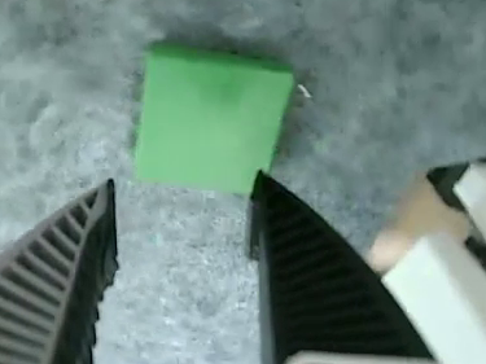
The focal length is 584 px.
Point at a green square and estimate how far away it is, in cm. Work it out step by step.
Location: (213, 117)
Endpoints: (143, 110), (279, 130)
Apparent size = √((279 - 143)² + (130 - 110)²) = 137 px
Physical size ≈ 3.5 cm
Depth = focal length · physical size / apparent size = 584 · 3.5 / 137 = 14.9 cm
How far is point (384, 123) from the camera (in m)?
0.158
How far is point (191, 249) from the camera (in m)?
0.175
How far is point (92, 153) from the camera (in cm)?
16.2
